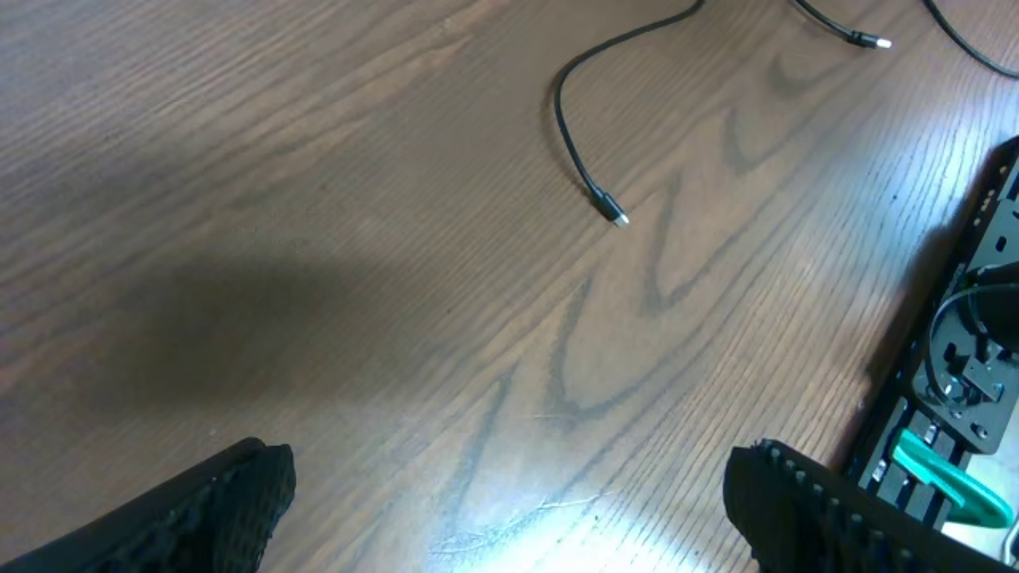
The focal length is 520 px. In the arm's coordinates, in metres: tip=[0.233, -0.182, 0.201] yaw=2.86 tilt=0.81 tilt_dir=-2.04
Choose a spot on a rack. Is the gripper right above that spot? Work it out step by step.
Rack: at (972, 382)
Where the gripper would land: (439, 469)
Offset right in the image ≈ 0.344 m
Offset up in the image ≈ 0.055 m
Image right, in the arm's axes = (cos(yaw), sin(yaw)) = (cos(2.86), sin(2.86)) = (-0.961, 0.278)
Image up, in the arm's axes = (-sin(yaw), cos(yaw)) = (-0.278, -0.961)
Move = offset right × image right + offset up × image up = 0.344 × (-0.961, 0.278) + 0.055 × (-0.278, -0.961) = (-0.346, 0.043) m
Goal = tip + move = (0.233, -0.182) + (-0.346, 0.043) = (-0.113, -0.139) m
Length of the move = √((-0.346)² + 0.043²) = 0.349 m
Lined up (within 0.02 m)? 0.349 ≥ 0.02, so no
